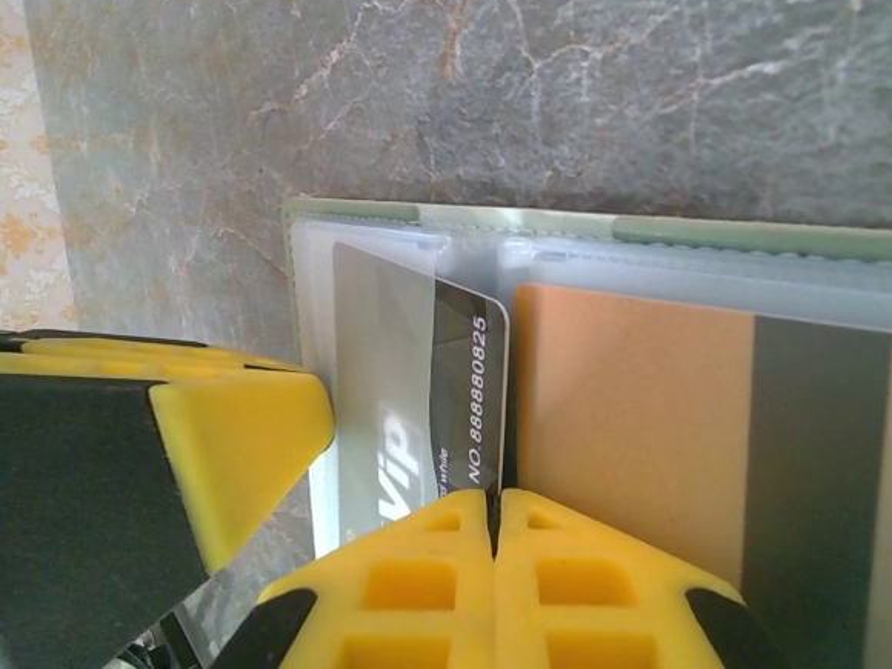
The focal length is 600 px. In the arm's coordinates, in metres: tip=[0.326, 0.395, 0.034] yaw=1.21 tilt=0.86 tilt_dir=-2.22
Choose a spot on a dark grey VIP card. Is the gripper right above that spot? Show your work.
Dark grey VIP card: pixel (469, 392)
Going straight down, the gripper lands at: (556, 490)
Error right in the image ≈ -0.006 m
Error up in the image ≈ 0.019 m
Image right, in the arm's axes = (cos(yaw), sin(yaw)) = (cos(1.21), sin(1.21)) = (0.353, 0.936)
Image up, in the arm's axes = (-sin(yaw), cos(yaw)) = (-0.936, 0.353)
Move = error right × image right + error up × image up = -0.006 × (0.353, 0.936) + 0.019 × (-0.936, 0.353) = (-0.020, 0.001) m
Goal = tip + move = (0.326, 0.395) + (-0.020, 0.001) = (0.306, 0.396) m
Length of the move = √((-0.020)² + 0.001²) = 0.02002 m
Lined up (within 0.02 m)? 0.02002 ≥ 0.02, so no
